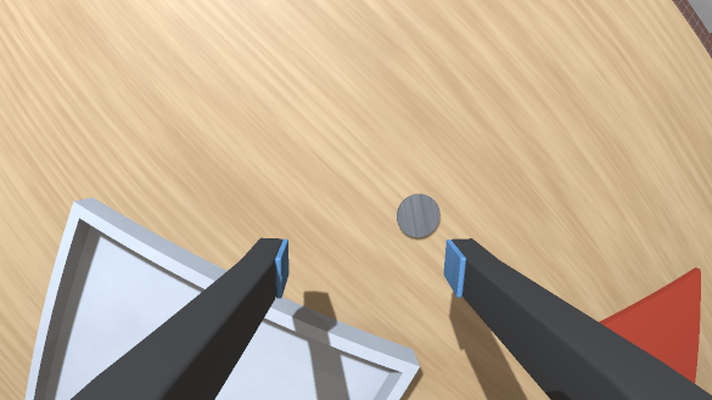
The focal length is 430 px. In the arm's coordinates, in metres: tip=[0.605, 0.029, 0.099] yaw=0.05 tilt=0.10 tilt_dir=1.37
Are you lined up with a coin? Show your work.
Coin: at (418, 215)
Spot straight below the gripper: (359, 233)
Gap right in the picture ≈ 0.024 m
Gap up in the picture ≈ 0.009 m
Picture right, in the arm's axes = (cos(yaw), sin(yaw)) = (cos(0.05), sin(0.05)) = (0.999, 0.050)
Picture up, in the arm's axes = (-sin(yaw), cos(yaw)) = (-0.050, 0.999)
Move = gap right · picture right + gap up · picture up = 0.024 · (0.999, 0.050) + 0.009 · (-0.050, 0.999) = (0.024, 0.010) m
Target = tip + move = (0.605, 0.029) + (0.024, 0.010) = (0.629, 0.039) m
Length of the move = √(0.024² + 0.010²) = 0.026 m
Lined up (within 0.02 m)? 0.026 ≥ 0.02, so no
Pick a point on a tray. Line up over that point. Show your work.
Tray: at (143, 294)
Spot straight below the gripper: (359, 233)
Gap right in the picture ≈ -0.099 m
Gap up in the picture ≈ -0.032 m
Picture right, in the arm's axes = (cos(yaw), sin(yaw)) = (cos(0.05), sin(0.05)) = (0.999, 0.050)
Picture up, in the arm's axes = (-sin(yaw), cos(yaw)) = (-0.050, 0.999)
Move = gap right · picture right + gap up · picture up = -0.099 · (0.999, 0.050) + (-0.032) · (-0.050, 0.999) = (-0.097, -0.037) m
Target = tip + move = (0.605, 0.029) + (-0.097, -0.037) = (0.508, -0.008) m
Length of the move = √((-0.097)² + (-0.037)²) = 0.104 m
Already lined up (within 0.02 m)? 0.104 ≥ 0.02, so no
